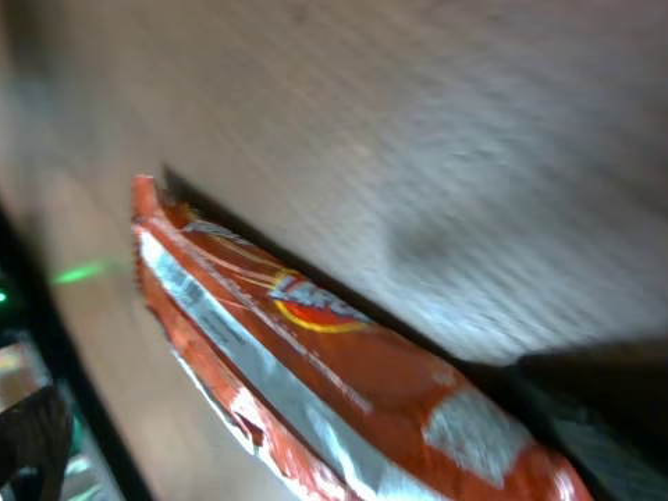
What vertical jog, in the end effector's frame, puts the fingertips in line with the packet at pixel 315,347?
Up by 0.3 centimeters
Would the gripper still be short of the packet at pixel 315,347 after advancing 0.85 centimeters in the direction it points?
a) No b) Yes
b) Yes
